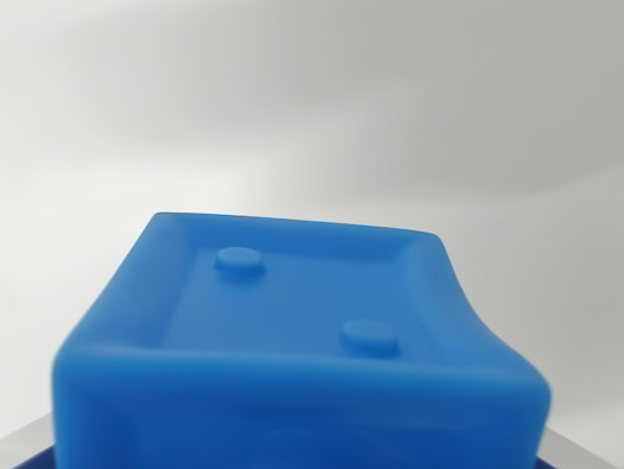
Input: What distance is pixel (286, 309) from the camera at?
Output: I'd estimate 0.081 metres.
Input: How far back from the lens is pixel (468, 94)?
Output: 0.203 metres from the camera.
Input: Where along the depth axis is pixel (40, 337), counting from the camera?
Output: I'd say 0.232 metres.
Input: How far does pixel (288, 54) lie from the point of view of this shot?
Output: Its depth is about 0.199 metres.
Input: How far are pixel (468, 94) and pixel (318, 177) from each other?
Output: Around 0.058 metres, point to point.
